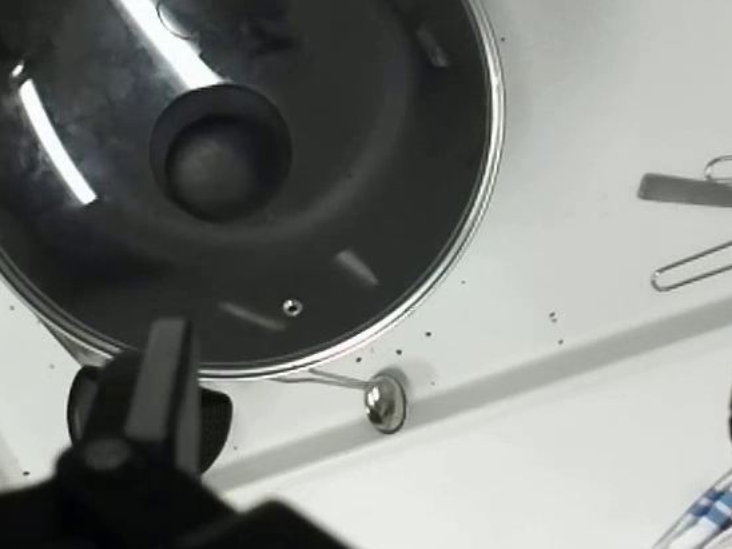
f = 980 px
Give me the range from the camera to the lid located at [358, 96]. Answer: Around 51.1 centimetres.
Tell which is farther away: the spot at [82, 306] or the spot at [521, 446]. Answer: The spot at [521, 446].
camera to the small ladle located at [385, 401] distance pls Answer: Around 63.1 centimetres.
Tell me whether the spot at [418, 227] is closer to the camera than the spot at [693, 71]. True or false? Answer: True.
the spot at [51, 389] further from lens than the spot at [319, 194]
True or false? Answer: True.
